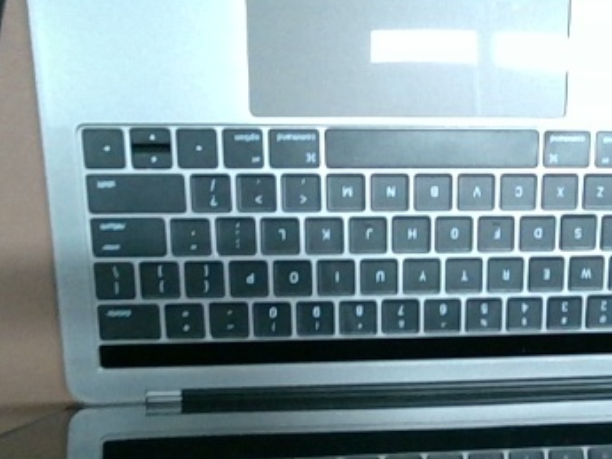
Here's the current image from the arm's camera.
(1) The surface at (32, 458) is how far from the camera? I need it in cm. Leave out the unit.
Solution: 23.8
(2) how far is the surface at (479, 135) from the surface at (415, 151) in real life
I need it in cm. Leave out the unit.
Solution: 2.8
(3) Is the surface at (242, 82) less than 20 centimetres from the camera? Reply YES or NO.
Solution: NO
